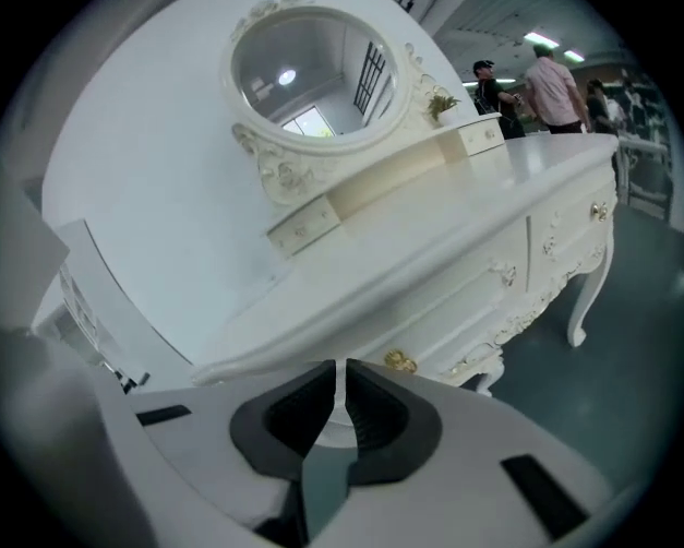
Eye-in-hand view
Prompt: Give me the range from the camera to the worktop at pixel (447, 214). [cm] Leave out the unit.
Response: 13.5

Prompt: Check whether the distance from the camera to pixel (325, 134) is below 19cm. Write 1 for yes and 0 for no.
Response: 0

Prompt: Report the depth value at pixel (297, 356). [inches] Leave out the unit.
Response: 4.7

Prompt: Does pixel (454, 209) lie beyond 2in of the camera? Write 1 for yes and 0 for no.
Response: 1

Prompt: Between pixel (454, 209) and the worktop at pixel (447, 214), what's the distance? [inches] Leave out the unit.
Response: 0.5

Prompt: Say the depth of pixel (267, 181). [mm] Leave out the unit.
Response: 421

